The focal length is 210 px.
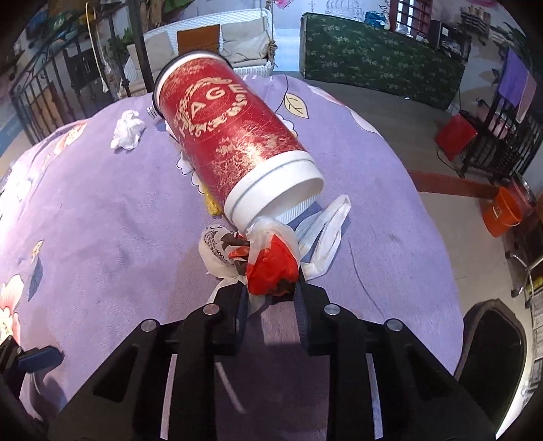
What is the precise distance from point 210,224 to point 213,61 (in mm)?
138

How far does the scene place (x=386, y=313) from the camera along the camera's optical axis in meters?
0.10

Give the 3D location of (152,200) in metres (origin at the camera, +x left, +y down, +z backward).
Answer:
(0.123, -0.020, -0.187)

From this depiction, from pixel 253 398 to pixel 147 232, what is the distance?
15.7 centimetres

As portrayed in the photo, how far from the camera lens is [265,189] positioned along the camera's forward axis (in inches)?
4.17

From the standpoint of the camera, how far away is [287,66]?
6.421 feet

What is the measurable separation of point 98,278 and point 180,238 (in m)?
0.09

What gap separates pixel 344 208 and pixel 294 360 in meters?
0.10

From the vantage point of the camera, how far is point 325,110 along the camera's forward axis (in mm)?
230

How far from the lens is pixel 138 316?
114 mm

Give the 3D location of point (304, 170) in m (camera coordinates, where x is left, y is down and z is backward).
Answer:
(-0.017, -0.027, -0.110)

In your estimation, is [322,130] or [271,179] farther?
[322,130]

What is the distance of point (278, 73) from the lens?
188.8 cm

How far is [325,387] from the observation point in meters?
0.09

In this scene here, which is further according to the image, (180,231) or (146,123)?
(146,123)

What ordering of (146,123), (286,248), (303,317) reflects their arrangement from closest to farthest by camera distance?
1. (303,317)
2. (286,248)
3. (146,123)

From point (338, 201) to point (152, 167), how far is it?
0.21 m

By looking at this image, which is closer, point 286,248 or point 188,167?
point 286,248

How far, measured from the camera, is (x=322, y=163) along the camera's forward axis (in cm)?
18.9

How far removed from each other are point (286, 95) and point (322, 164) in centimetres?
13.5

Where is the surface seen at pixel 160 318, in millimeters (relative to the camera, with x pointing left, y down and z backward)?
(76, 66, -115)

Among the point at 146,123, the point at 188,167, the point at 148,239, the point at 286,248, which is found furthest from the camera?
the point at 146,123

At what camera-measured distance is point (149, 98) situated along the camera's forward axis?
30.0 centimetres
